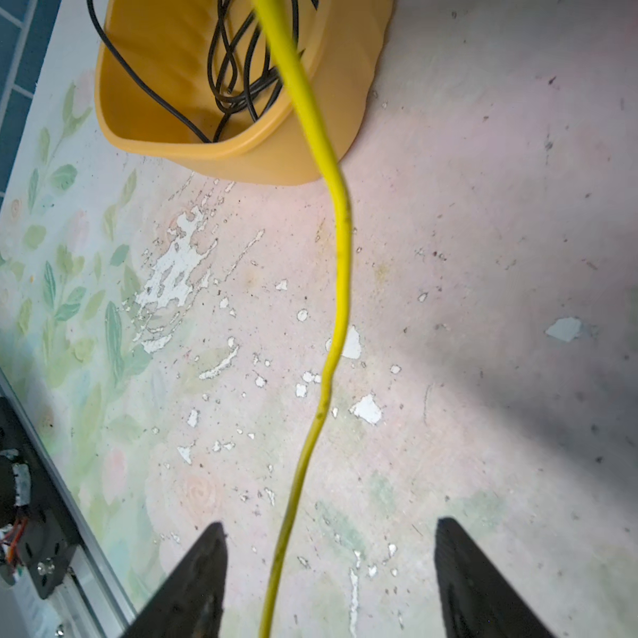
the yellow bin @ (250, 154) forward offset from the gripper tips along the gripper's pointing direction (cm): 11.6
the yellow bin @ (250, 154) left-right relation to gripper: left
